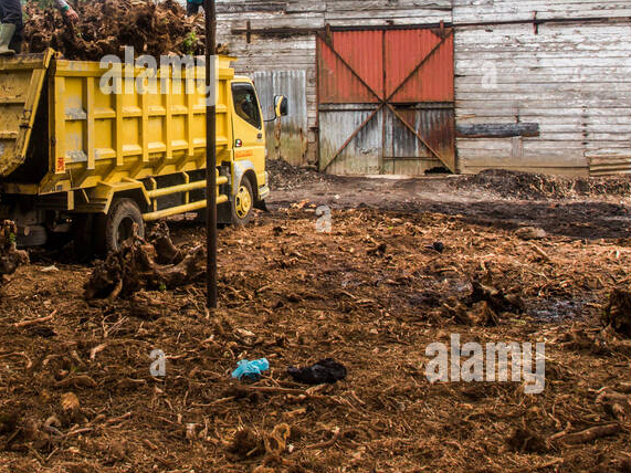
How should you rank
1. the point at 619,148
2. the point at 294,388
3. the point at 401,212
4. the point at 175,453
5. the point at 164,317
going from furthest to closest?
1. the point at 619,148
2. the point at 401,212
3. the point at 164,317
4. the point at 294,388
5. the point at 175,453

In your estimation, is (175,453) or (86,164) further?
(86,164)

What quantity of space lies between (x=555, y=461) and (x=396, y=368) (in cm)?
159

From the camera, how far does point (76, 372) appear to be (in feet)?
17.5

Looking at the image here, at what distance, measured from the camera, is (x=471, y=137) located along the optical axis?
19.9 m

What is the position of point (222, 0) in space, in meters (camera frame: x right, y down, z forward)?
(-2.34, -6.05, 19.73)

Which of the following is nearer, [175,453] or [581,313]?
[175,453]

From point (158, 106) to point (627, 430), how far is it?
20.9 ft

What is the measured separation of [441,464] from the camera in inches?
175

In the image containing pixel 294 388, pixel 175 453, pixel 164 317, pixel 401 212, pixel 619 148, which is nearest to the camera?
pixel 175 453

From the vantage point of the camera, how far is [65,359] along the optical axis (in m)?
5.63

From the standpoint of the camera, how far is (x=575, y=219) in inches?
569

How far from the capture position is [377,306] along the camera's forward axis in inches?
307

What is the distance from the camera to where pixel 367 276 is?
30.0ft

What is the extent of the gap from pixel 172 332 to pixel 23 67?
3289 millimetres

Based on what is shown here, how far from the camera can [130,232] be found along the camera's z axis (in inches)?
355

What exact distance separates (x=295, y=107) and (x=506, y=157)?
5.09 meters

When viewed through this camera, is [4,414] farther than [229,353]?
No

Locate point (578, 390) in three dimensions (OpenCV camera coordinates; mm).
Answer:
(1626, 949, 5670)

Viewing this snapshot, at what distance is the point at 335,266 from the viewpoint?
957 centimetres

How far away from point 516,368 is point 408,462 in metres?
1.87

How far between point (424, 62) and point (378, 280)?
38.9ft

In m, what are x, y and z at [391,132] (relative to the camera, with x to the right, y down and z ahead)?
(1.82, -2.60, 20.00)
